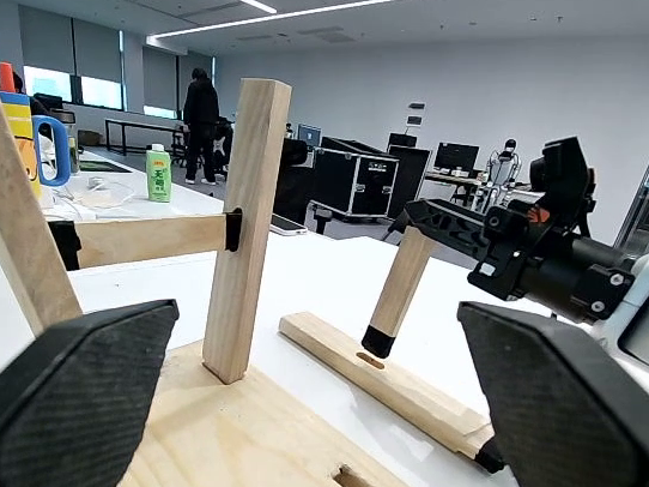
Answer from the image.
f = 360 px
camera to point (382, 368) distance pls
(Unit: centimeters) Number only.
31.9
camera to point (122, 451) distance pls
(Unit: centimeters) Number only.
6.7
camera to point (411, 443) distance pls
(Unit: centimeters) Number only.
25.9
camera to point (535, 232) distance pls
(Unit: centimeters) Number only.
23.9
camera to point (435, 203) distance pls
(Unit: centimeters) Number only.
28.7
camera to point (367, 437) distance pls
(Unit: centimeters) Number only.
25.8
